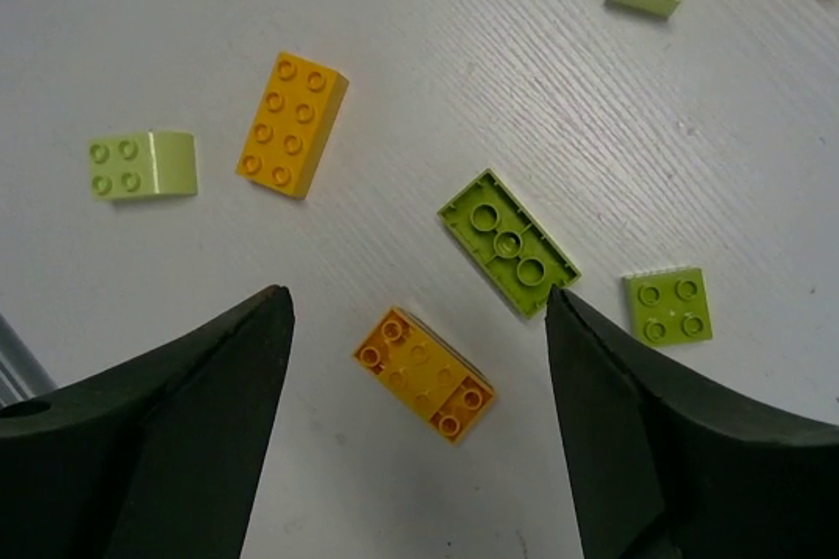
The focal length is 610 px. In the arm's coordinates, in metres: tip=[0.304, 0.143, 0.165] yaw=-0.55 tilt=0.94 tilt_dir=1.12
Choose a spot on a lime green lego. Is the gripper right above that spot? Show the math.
Lime green lego: pixel (500, 236)
Going straight down, the gripper lands at: (471, 282)
Offset right in the image ≈ 0.014 m
Offset up in the image ≈ 0.021 m
Image right, in the arm's axes = (cos(yaw), sin(yaw)) = (cos(-0.55), sin(-0.55)) = (0.853, -0.523)
Image up, in the arm's axes = (-sin(yaw), cos(yaw)) = (0.523, 0.853)
Move = offset right · image right + offset up · image up = 0.014 · (0.853, -0.523) + 0.021 · (0.523, 0.853) = (0.023, 0.011) m
Goal = tip + move = (0.304, 0.143) + (0.023, 0.011) = (0.327, 0.154) m
Length of the move = √(0.023² + 0.011²) = 0.025 m
Lined up (within 0.02 m)? 0.025 ≥ 0.02, so no
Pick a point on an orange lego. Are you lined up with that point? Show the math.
Orange lego: pixel (303, 96)
Going straight down, the gripper lands at: (471, 282)
Offset right in the image ≈ -0.079 m
Offset up in the image ≈ 0.087 m
Image right, in the arm's axes = (cos(yaw), sin(yaw)) = (cos(-0.55), sin(-0.55)) = (0.853, -0.523)
Image up, in the arm's axes = (-sin(yaw), cos(yaw)) = (0.523, 0.853)
Move = offset right · image right + offset up · image up = -0.079 · (0.853, -0.523) + 0.087 · (0.523, 0.853) = (-0.022, 0.116) m
Goal = tip + move = (0.304, 0.143) + (-0.022, 0.116) = (0.282, 0.259) m
Length of the move = √((-0.022)² + 0.116²) = 0.118 m
Lined up (within 0.02 m)? 0.118 ≥ 0.02, so no
